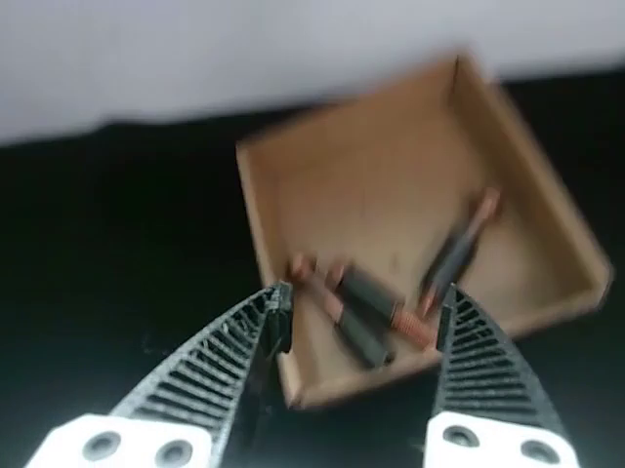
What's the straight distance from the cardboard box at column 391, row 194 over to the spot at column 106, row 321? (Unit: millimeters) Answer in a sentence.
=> The distance from the cardboard box at column 391, row 194 to the spot at column 106, row 321 is 208 mm.
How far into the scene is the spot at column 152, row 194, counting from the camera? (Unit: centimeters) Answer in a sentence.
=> Seen from the camera, the spot at column 152, row 194 lies at a depth of 33.2 cm.
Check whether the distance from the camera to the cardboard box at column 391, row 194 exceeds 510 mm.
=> no
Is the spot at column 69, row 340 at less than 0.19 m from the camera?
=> no
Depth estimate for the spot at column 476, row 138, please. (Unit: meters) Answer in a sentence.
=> The distance from the camera to the spot at column 476, row 138 is 0.264 m.
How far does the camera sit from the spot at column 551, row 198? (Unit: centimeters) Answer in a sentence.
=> The spot at column 551, row 198 sits 20.7 cm from the camera.
